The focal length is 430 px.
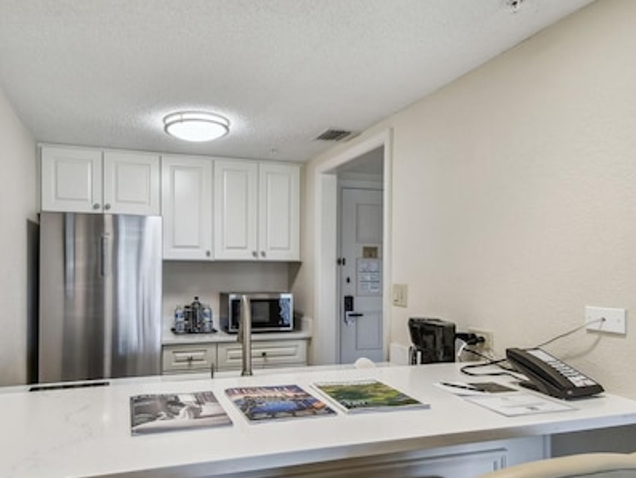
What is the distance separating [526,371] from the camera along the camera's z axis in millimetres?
1470

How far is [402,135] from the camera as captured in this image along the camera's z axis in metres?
2.48

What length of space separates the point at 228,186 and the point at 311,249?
82cm

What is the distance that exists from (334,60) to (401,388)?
4.34 ft

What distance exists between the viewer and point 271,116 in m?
2.49

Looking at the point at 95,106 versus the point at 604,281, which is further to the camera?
the point at 95,106

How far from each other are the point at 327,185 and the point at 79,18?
7.14 feet

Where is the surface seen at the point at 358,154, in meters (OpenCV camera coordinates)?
(0.23, -0.53, 2.89)

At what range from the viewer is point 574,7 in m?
1.63

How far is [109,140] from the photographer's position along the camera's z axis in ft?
9.14

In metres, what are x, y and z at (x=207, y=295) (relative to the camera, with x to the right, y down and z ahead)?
(-0.97, 0.49, 3.60)

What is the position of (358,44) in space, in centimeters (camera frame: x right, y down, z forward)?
(14, -74, 176)

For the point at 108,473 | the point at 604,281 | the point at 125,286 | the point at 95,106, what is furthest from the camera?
the point at 125,286

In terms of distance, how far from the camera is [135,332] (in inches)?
103

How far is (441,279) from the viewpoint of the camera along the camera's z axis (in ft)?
7.12

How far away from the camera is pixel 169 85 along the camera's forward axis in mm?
2002

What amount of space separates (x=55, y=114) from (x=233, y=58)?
1.22m

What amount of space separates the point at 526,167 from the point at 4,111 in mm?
2347

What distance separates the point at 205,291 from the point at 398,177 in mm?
1948

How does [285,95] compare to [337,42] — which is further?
[285,95]

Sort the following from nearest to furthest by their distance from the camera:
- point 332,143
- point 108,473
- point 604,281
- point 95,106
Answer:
point 108,473, point 604,281, point 95,106, point 332,143

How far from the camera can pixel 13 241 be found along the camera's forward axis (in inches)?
83.1

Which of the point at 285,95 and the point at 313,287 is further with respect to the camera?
the point at 313,287
